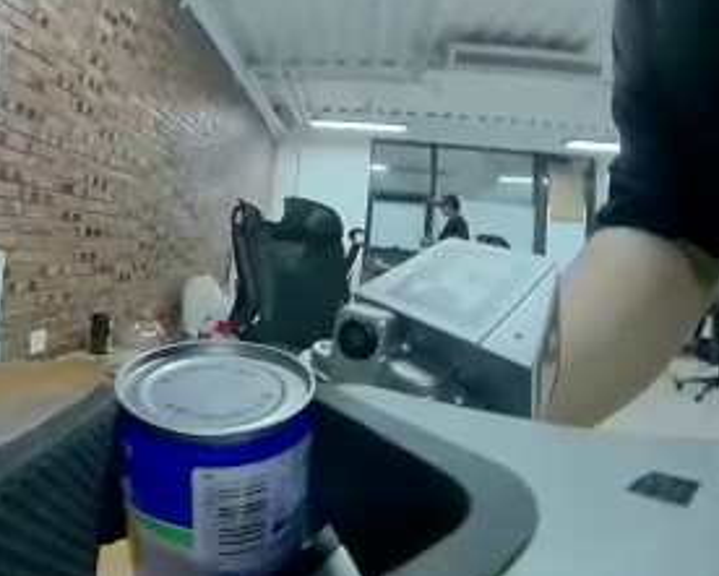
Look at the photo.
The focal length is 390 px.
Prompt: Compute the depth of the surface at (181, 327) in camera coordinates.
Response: 116.3 inches

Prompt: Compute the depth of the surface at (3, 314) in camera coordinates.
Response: 43.2 inches

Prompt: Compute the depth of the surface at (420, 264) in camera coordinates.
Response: 8.6 inches

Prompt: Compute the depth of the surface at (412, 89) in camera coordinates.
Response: 176.4 inches

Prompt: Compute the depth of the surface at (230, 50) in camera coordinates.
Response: 115.4 inches

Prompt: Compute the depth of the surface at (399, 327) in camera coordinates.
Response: 7.4 inches

